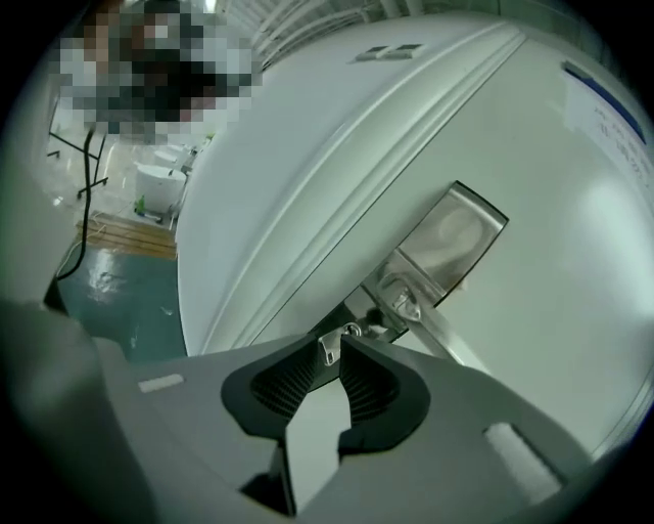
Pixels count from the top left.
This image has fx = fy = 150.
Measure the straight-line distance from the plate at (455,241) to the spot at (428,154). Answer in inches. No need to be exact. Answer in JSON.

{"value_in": 4}

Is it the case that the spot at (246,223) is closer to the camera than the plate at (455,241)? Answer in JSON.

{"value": false}

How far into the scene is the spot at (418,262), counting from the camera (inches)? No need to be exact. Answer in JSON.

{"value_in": 5}

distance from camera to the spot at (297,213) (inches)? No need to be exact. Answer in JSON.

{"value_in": 8}

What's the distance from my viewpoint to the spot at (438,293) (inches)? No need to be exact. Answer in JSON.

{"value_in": 5}

